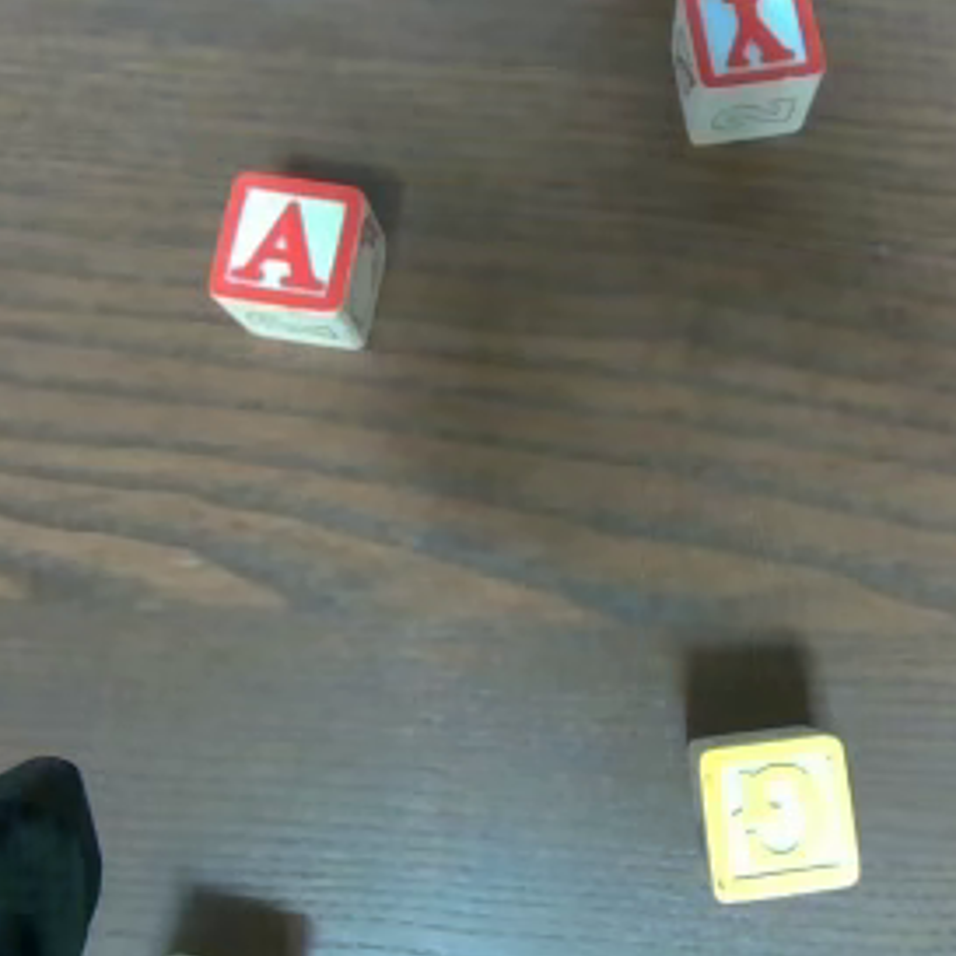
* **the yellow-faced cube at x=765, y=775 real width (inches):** 1.2
